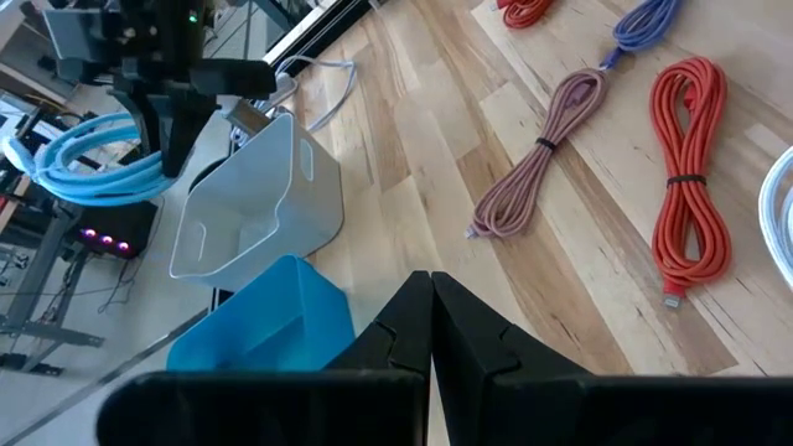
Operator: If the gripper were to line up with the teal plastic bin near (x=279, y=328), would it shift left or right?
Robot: Left.
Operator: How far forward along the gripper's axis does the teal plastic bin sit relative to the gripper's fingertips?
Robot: About 0.26 m.
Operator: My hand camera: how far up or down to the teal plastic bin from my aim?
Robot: 0.18 m down.
